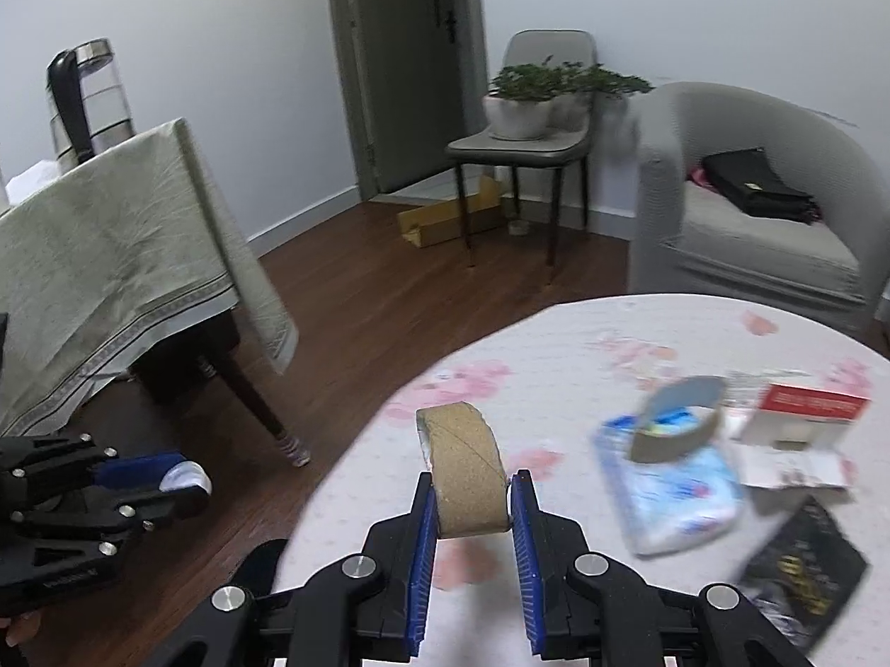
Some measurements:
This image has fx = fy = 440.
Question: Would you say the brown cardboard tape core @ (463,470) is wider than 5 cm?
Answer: no

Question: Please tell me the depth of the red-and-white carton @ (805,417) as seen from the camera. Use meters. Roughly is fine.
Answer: 0.18 m

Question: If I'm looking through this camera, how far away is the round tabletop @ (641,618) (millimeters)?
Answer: 62 mm

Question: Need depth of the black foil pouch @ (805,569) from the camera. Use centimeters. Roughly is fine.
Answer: 13 cm

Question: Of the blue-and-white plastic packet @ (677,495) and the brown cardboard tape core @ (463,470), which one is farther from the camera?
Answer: the blue-and-white plastic packet

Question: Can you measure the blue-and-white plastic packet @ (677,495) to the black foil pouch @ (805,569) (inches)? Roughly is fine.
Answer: 3 in

